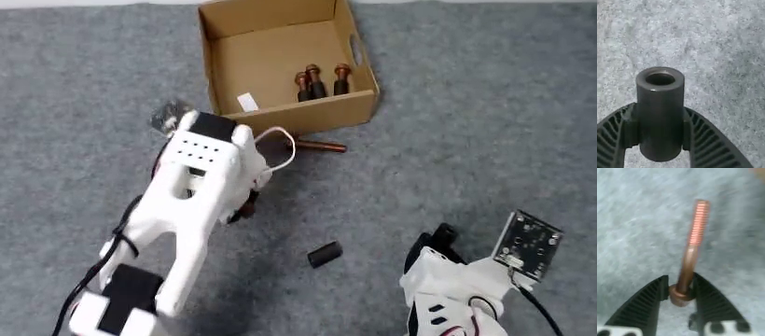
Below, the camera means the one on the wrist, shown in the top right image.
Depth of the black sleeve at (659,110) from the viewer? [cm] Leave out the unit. 11.2
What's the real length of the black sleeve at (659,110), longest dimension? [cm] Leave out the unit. 4.2
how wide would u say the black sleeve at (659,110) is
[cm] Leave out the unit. 1.9
